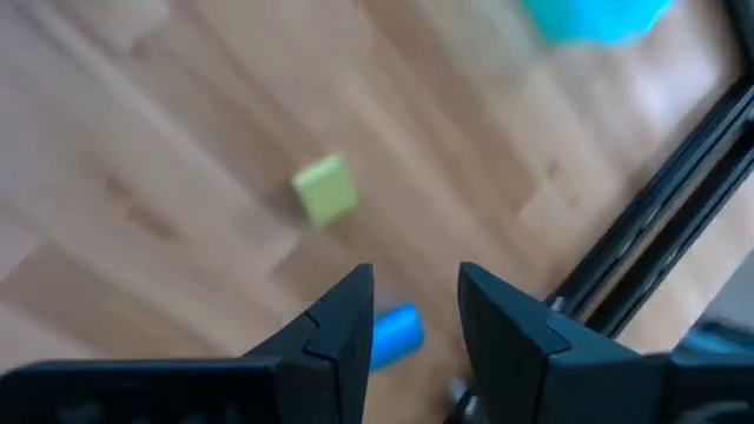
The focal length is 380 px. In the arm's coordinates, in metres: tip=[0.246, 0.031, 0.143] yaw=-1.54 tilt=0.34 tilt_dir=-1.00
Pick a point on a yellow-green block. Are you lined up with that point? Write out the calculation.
Yellow-green block: at (323, 186)
Spot straight below the gripper: (339, 205)
Gap right in the image ≈ -0.010 m
Gap up in the image ≈ 0.012 m
Image right, in the arm's axes = (cos(yaw), sin(yaw)) = (cos(-1.54), sin(-1.54)) = (0.031, -1.000)
Image up, in the arm's axes = (-sin(yaw), cos(yaw)) = (1.000, 0.031)
Move = gap right * image right + gap up * image up = -0.010 * (0.031, -1.000) + 0.012 * (1.000, 0.031) = (0.012, 0.010) m
Target = tip + move = (0.246, 0.031) + (0.012, 0.010) = (0.258, 0.041) m
Distance to move = sqrt(0.012^2 + 0.010^2) = 0.016 m
Lined up (within 0.02 m)? 0.016 < 0.02, so yes
